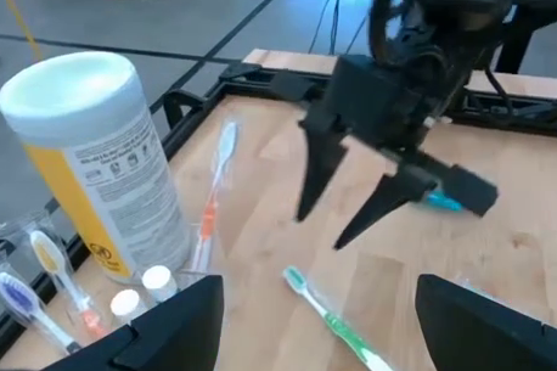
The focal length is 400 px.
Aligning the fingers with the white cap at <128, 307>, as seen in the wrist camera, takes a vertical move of 11 centimetres down.
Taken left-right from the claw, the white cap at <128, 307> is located 13 centimetres to the left.
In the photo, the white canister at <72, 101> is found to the left of the gripper.
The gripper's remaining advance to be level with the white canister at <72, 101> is 20 centimetres.
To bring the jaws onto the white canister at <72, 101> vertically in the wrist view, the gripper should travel 4 centimetres up.
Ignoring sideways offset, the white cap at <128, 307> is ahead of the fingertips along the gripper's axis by 16 centimetres.
